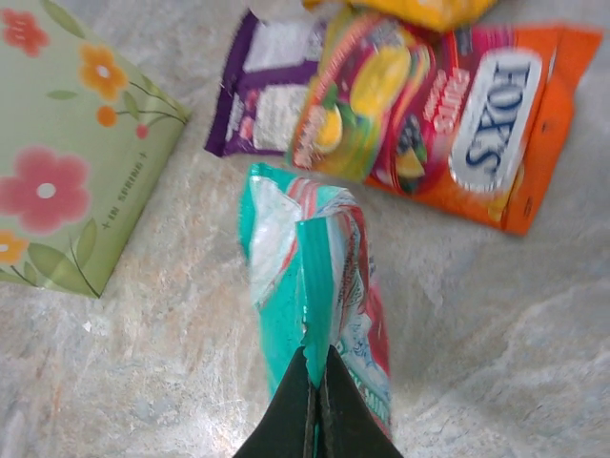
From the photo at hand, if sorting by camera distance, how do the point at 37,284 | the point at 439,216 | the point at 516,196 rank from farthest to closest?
the point at 37,284
the point at 439,216
the point at 516,196

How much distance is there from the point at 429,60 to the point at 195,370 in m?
0.271

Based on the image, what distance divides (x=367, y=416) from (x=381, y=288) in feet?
0.589

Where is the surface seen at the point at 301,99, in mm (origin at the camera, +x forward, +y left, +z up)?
(280, 5, 97)

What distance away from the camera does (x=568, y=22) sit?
23.7 cm

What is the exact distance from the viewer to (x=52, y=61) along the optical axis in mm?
260

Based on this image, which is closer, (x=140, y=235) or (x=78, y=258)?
(x=78, y=258)

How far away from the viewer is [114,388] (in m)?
0.309

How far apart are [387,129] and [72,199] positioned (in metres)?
0.252

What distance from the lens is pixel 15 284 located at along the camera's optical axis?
0.428 metres

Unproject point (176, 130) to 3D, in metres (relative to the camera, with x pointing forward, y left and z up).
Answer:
(0.369, 0.131, 0.099)

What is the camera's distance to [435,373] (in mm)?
208

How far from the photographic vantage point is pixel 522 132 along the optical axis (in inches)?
8.41

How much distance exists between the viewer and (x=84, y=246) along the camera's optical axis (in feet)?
1.050

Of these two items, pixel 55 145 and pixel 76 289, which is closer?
pixel 55 145

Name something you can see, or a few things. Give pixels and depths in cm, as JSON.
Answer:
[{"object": "teal pkt", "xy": [315, 277], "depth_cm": 7.7}]

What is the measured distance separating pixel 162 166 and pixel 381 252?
244 millimetres

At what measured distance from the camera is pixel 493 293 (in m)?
0.207
